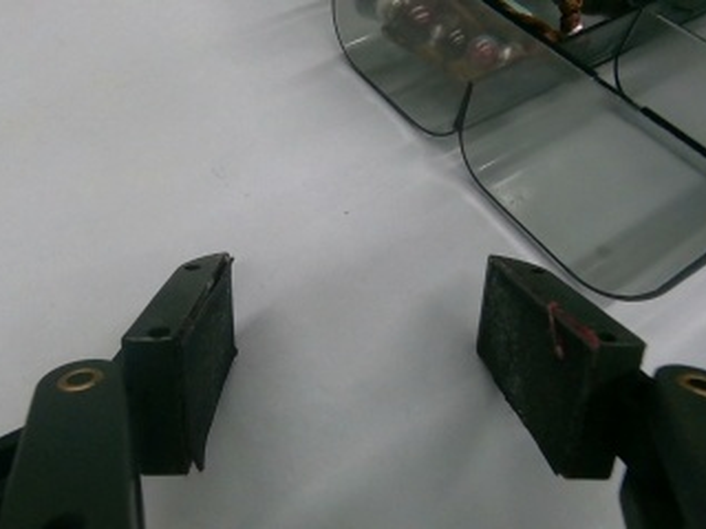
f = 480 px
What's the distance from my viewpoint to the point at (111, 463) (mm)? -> about 48mm
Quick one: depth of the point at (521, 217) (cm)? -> about 12.5cm
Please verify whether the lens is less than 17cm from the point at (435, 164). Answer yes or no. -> yes
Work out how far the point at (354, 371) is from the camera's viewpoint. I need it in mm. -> about 104mm
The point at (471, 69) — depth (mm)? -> about 114mm
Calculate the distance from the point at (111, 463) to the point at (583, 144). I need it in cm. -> about 9.7cm
